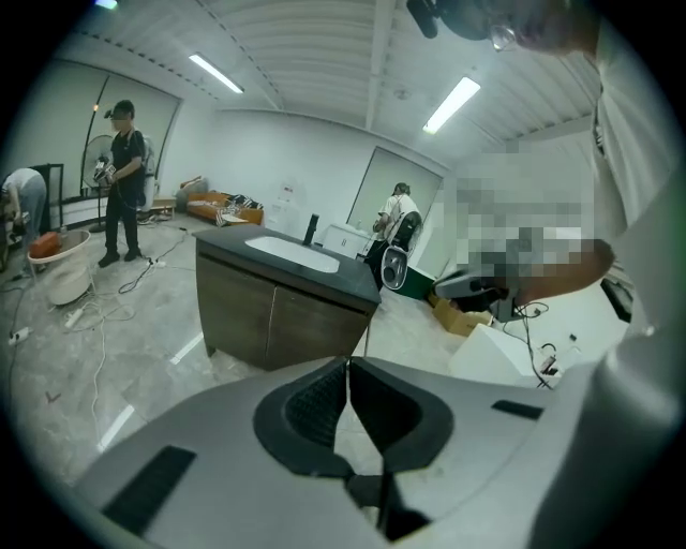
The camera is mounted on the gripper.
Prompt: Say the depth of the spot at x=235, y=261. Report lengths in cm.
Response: 53.7 cm

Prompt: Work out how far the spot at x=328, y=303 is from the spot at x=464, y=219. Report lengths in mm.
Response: 4110 mm

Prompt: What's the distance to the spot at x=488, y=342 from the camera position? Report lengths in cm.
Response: 118.6 cm

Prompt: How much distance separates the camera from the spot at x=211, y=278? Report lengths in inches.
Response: 22.4 in

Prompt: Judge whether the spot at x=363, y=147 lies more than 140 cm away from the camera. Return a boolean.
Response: true

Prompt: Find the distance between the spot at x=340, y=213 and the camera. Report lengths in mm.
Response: 3311 mm

